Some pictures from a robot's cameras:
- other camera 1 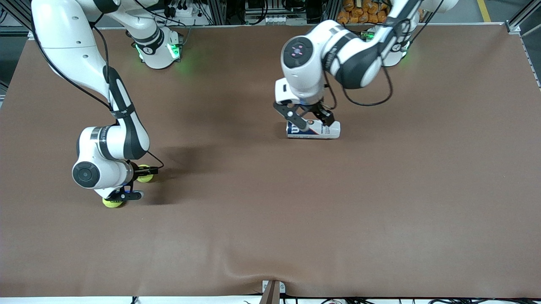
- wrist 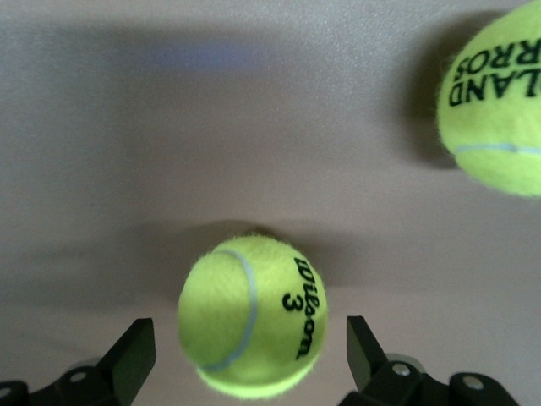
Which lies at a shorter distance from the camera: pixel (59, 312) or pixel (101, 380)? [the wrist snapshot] Pixel (101, 380) is closer to the camera.
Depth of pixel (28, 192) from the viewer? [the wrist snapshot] I'd estimate 15.4cm.
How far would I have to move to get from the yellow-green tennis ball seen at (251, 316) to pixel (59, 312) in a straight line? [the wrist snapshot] Somewhere around 13.1cm.
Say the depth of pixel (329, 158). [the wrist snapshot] Its depth is about 15.5cm.
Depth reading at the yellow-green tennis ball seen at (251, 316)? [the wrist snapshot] 12.0cm.
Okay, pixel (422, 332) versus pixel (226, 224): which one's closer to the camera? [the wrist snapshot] Pixel (226, 224), by the look of it.
